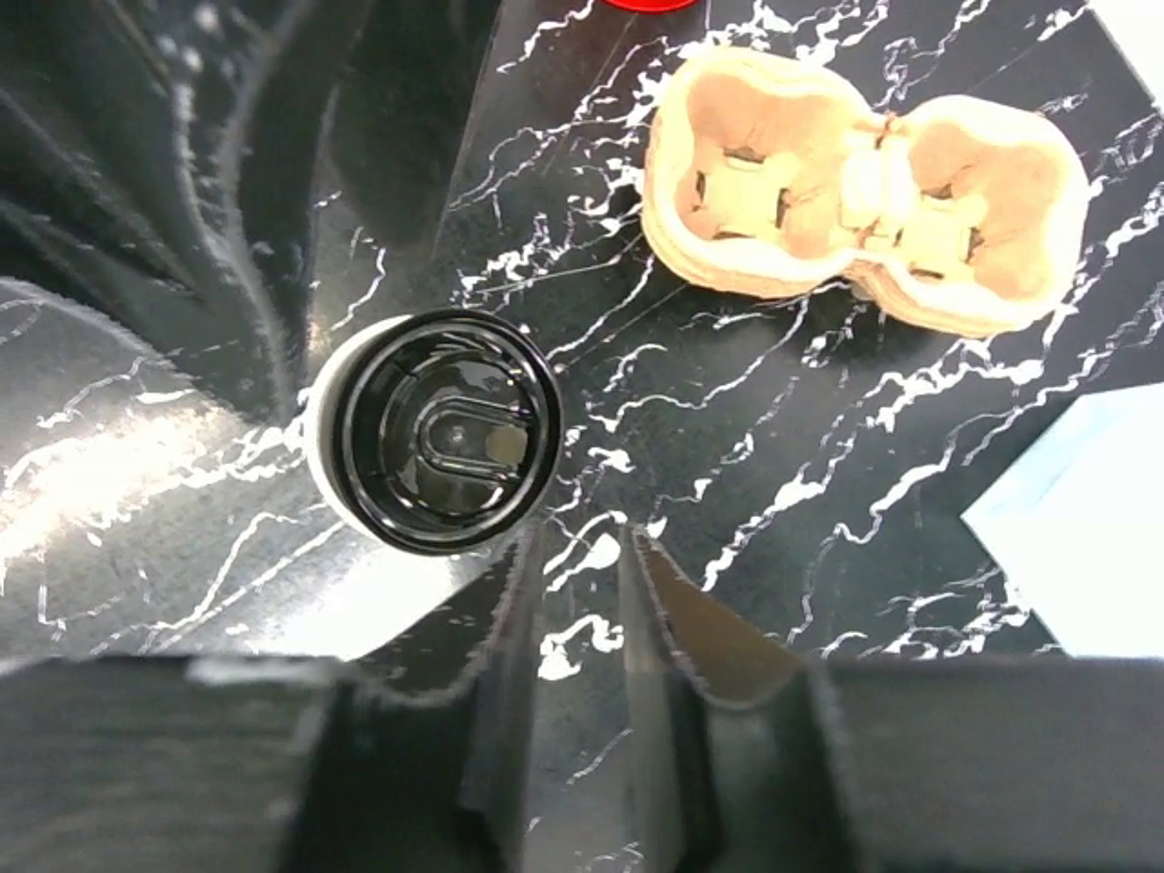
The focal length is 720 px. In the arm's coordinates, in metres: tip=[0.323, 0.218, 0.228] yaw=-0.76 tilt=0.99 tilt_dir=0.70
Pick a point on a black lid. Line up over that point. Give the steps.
Black lid: pixel (446, 446)
Spot straight below the gripper: (516, 530)
Gap right in the image ≈ -0.032 m
Gap up in the image ≈ 0.033 m
Image right, in the arm's axes = (cos(yaw), sin(yaw)) = (cos(-0.76), sin(-0.76)) = (0.725, -0.689)
Image up, in the arm's axes = (-sin(yaw), cos(yaw)) = (0.689, 0.725)
Move = gap right × image right + gap up × image up = -0.032 × (0.725, -0.689) + 0.033 × (0.689, 0.725) = (0.000, 0.046) m
Target = tip + move = (0.323, 0.218) + (0.000, 0.046) = (0.323, 0.264) m
Distance to move = √(0.000² + 0.046²) = 0.046 m
Lined up before moving (within 0.02 m)? 0.046 ≥ 0.02, so no
